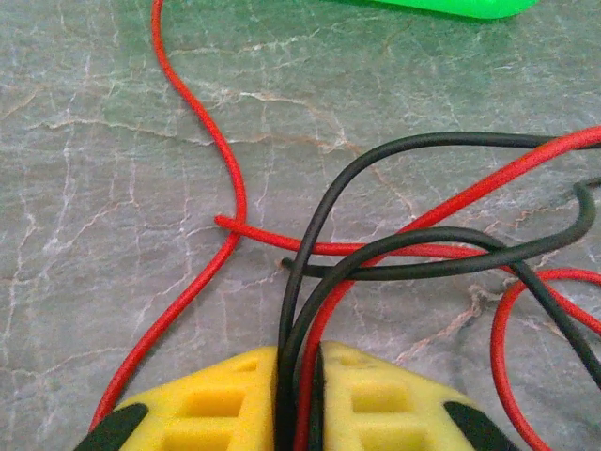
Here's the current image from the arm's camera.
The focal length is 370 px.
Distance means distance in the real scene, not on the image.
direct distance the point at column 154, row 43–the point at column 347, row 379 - 14 cm
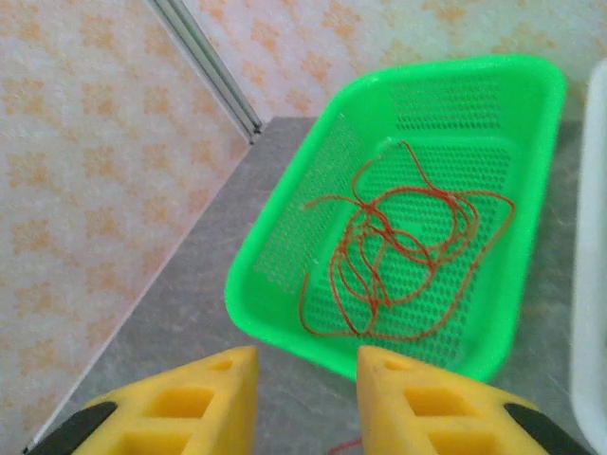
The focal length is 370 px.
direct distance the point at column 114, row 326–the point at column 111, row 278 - 9 cm
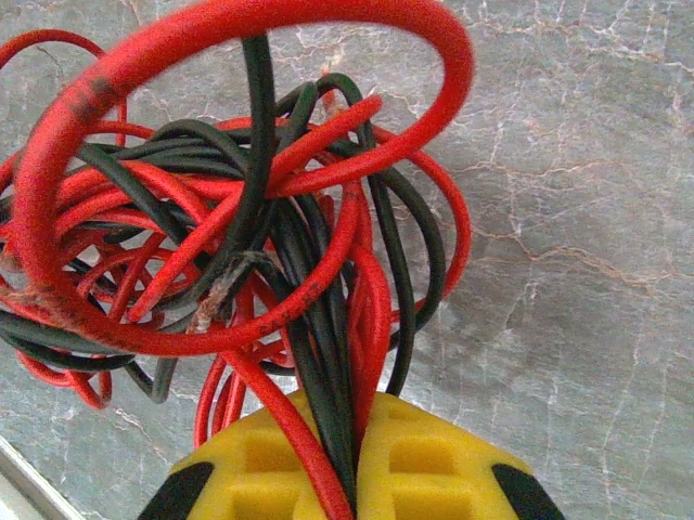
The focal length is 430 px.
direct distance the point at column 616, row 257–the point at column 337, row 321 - 9 cm
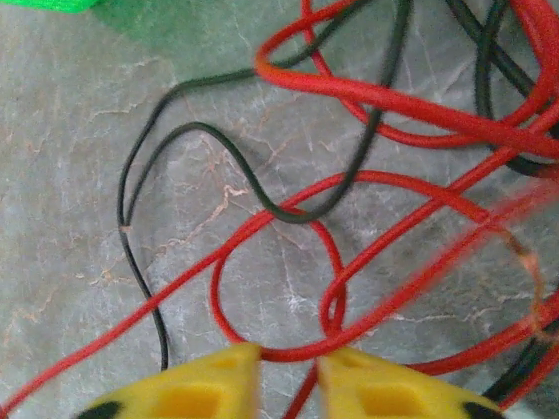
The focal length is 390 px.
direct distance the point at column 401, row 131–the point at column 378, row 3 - 4 cm
